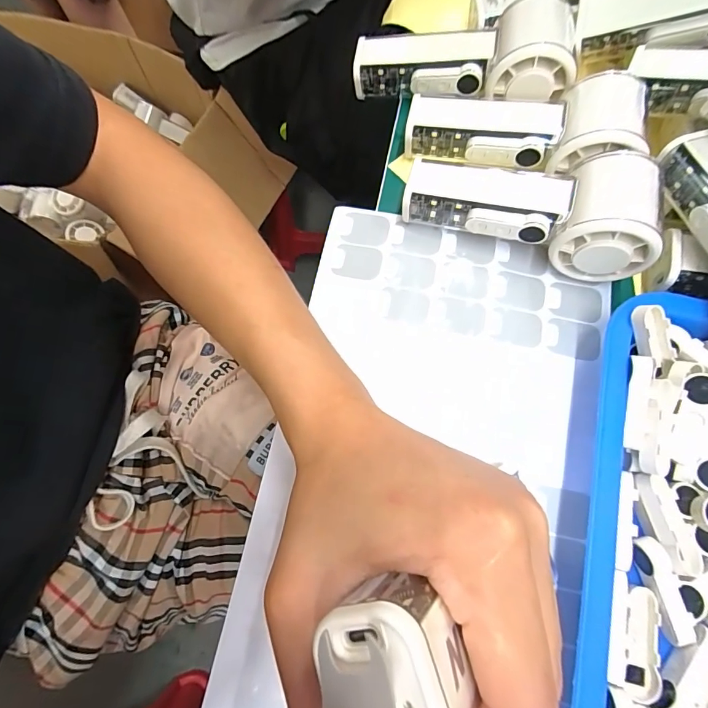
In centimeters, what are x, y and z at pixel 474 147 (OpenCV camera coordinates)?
(8.2, -14.0, 27.5)

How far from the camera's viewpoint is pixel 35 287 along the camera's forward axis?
258 mm

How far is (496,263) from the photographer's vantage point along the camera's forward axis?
273mm

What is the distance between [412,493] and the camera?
11.8 centimetres

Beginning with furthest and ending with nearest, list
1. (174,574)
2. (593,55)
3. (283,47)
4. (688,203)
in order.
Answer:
1. (283,47)
2. (174,574)
3. (593,55)
4. (688,203)

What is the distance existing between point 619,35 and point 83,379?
453 millimetres

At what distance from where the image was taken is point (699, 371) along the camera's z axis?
22.1 centimetres

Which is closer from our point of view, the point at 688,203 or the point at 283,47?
the point at 688,203

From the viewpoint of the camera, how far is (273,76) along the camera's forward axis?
0.56m

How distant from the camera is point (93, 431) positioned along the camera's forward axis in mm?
322

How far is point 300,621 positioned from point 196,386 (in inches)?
11.48

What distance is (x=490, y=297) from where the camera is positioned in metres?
0.27

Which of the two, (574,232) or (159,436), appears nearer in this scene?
(574,232)

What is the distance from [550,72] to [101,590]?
50.8 cm

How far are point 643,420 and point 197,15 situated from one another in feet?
2.23

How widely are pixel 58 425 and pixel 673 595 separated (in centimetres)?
39.5

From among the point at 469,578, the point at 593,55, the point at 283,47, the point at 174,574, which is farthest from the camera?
the point at 283,47

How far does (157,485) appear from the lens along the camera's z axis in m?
0.36

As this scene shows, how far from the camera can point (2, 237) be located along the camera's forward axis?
0.752 feet

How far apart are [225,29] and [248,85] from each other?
0.07m

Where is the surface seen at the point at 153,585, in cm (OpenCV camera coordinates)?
(-17.2, 19.8, 34.9)

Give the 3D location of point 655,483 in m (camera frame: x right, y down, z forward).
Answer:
(0.159, 0.068, 0.215)

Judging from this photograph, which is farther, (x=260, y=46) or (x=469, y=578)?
(x=260, y=46)
